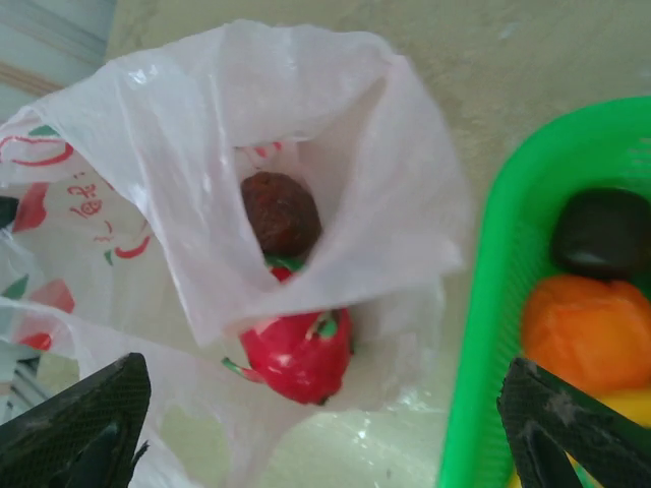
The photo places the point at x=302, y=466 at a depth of thirty-nine centimetres.
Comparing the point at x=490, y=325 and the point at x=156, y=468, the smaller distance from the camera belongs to the point at x=490, y=325.
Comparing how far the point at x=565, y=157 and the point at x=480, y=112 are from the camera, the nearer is the point at x=565, y=157.
